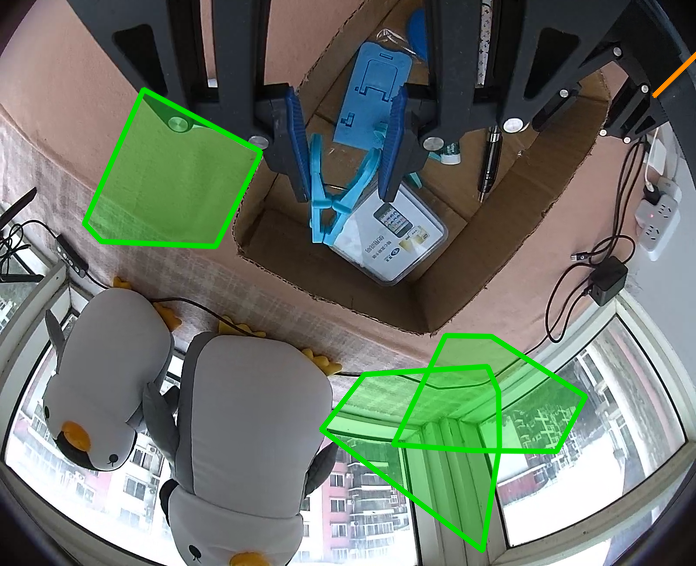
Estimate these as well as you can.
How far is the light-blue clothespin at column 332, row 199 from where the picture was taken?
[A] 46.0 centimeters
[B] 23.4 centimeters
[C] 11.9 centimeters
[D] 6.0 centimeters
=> [C] 11.9 centimeters
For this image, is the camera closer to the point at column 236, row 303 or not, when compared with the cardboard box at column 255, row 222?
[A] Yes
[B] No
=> [B] No
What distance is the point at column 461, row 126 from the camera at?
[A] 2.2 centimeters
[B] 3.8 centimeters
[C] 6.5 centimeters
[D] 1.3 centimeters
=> [C] 6.5 centimeters
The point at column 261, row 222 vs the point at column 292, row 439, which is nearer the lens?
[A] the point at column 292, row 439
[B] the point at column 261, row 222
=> [B] the point at column 261, row 222
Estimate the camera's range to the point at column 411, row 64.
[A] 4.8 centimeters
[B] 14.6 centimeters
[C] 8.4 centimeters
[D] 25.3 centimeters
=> [B] 14.6 centimeters
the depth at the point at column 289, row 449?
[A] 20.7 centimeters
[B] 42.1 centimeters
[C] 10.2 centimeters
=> [A] 20.7 centimeters
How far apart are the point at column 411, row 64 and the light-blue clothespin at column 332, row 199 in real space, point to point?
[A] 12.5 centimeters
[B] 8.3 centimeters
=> [A] 12.5 centimeters
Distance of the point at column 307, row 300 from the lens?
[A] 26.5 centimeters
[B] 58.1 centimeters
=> [A] 26.5 centimeters
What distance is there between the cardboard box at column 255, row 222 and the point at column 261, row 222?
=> 0.7 centimeters
